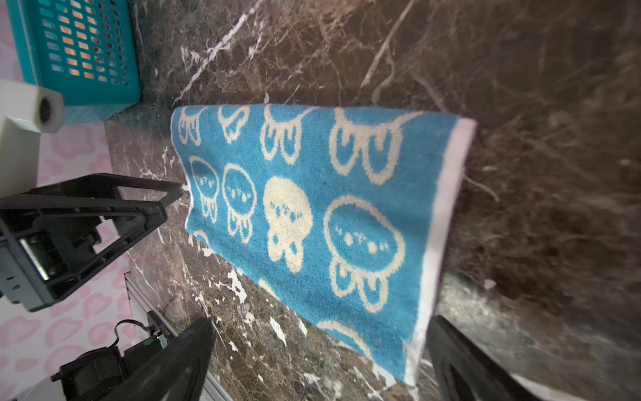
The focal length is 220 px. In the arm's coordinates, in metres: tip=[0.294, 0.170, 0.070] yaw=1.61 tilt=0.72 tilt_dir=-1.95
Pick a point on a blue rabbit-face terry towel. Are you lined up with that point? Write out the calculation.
Blue rabbit-face terry towel: pixel (324, 189)
Going straight down, the gripper lands at: (368, 279)
Gap right in the image ≈ -0.028 m
Gap up in the image ≈ 0.048 m
Image right, in the arm's axes = (cos(yaw), sin(yaw)) = (cos(1.61), sin(1.61)) = (-0.039, 0.999)
Image up, in the arm's axes = (-sin(yaw), cos(yaw)) = (-0.999, -0.039)
Move = gap right * image right + gap up * image up = -0.028 * (-0.039, 0.999) + 0.048 * (-0.999, -0.039) = (-0.047, -0.030) m
Goal = tip + move = (0.294, 0.170) + (-0.047, -0.030) = (0.247, 0.140) m
Length of the move = sqrt((-0.047)^2 + (-0.030)^2) = 0.056 m
Lined up (within 0.02 m)? 0.056 >= 0.02, so no
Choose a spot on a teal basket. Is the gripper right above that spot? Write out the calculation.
Teal basket: pixel (74, 39)
Going straight down, the gripper lands at: (368, 279)
Gap right in the image ≈ -0.364 m
Gap up in the image ≈ 0.196 m
Image right, in the arm's axes = (cos(yaw), sin(yaw)) = (cos(1.61), sin(1.61)) = (-0.039, 0.999)
Image up, in the arm's axes = (-sin(yaw), cos(yaw)) = (-0.999, -0.039)
Move = gap right * image right + gap up * image up = -0.364 * (-0.039, 0.999) + 0.196 * (-0.999, -0.039) = (-0.182, -0.371) m
Goal = tip + move = (0.294, 0.170) + (-0.182, -0.371) = (0.112, -0.201) m
Length of the move = sqrt((-0.182)^2 + (-0.371)^2) = 0.413 m
Lined up (within 0.02 m)? 0.413 >= 0.02, so no
